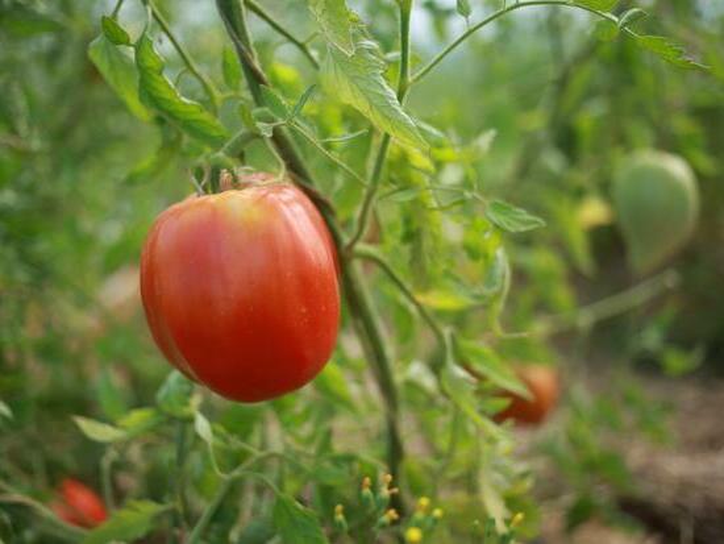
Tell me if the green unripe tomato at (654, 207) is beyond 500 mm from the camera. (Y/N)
Y.
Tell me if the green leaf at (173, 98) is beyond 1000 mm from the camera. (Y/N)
N.
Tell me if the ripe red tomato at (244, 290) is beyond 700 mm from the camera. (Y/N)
N.
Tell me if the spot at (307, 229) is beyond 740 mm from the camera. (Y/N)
N.
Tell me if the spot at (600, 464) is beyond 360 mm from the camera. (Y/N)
Y.
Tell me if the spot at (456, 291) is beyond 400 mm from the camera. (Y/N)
Y.
